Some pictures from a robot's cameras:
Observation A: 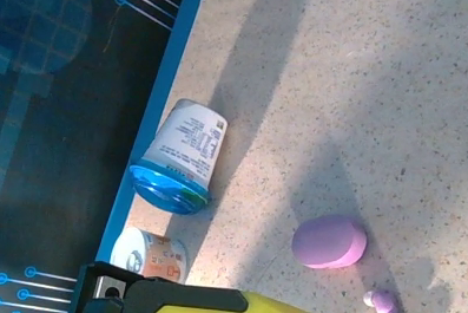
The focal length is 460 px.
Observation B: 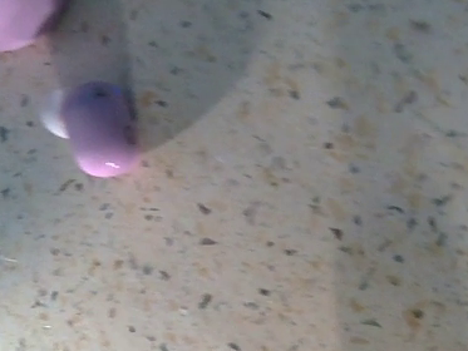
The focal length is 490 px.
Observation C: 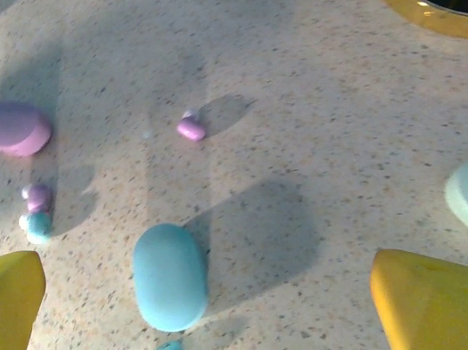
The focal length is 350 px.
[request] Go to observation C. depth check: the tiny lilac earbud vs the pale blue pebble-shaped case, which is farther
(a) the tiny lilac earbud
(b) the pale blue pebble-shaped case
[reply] (a) the tiny lilac earbud
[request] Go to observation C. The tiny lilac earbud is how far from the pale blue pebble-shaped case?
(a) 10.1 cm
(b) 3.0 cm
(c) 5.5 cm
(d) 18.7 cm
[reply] (a) 10.1 cm
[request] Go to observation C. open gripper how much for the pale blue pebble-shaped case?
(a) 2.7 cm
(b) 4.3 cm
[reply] (b) 4.3 cm
